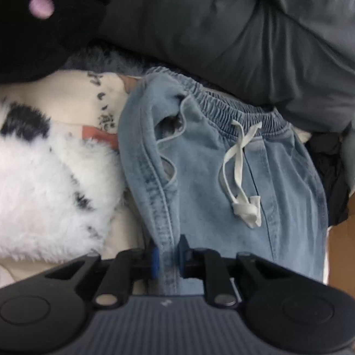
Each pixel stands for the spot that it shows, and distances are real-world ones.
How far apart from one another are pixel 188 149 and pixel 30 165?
153 mm

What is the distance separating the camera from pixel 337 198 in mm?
415

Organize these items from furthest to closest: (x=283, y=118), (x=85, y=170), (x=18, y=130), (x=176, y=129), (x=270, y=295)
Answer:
(x=283, y=118), (x=176, y=129), (x=85, y=170), (x=18, y=130), (x=270, y=295)

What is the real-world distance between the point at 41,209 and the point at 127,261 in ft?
0.19

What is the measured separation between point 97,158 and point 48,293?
114mm

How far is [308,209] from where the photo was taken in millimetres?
380

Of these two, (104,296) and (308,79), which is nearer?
(104,296)

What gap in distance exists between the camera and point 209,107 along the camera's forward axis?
24.1 centimetres

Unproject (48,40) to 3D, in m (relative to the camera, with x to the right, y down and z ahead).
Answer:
(-0.076, -0.087, 0.087)

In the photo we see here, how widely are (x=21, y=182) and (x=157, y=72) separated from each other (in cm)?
15.3

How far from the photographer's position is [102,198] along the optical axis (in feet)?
0.45

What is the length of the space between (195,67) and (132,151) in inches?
7.76

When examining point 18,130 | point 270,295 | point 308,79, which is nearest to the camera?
point 270,295

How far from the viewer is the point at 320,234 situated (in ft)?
1.34

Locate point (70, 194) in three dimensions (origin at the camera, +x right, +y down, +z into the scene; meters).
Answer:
(-0.067, 0.010, 0.119)

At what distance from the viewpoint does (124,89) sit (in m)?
0.19

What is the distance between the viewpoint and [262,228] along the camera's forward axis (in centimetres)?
28.4

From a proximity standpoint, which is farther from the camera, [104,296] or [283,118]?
[283,118]

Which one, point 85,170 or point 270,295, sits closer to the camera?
point 270,295

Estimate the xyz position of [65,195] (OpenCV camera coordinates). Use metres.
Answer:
(-0.069, 0.010, 0.114)

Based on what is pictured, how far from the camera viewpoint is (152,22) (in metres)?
0.18

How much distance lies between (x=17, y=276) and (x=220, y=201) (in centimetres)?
21.1

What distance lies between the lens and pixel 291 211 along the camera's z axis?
339 mm
